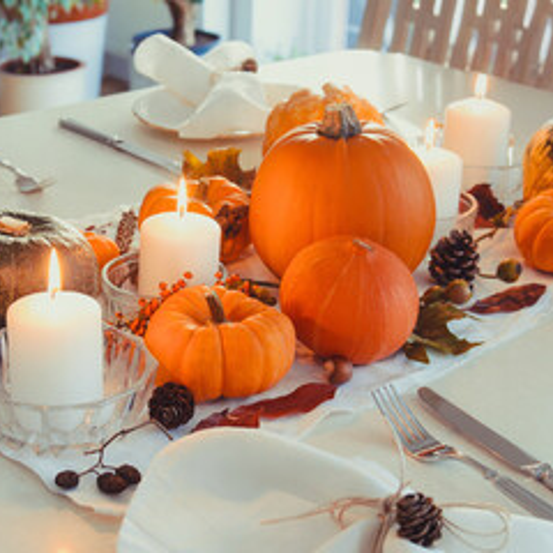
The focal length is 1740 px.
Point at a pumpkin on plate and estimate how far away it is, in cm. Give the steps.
Position in the image: (342, 192)
Edges: (252, 194), (432, 187)
Apparent size = sqrt((432 - 252)**2 + (194 - 187)**2) = 180 px
Actual size ~ 15.6 cm
Depth = focal length * actual size / apparent size = 1740 * 15.6 / 180 = 150.8 cm
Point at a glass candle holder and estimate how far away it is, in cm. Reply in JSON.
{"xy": [61, 418], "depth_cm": 130.4}
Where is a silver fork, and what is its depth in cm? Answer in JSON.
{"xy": [443, 450], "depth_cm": 129.4}
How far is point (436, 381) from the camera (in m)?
1.398
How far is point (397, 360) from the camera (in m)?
1.430
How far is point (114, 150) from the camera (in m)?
1.971
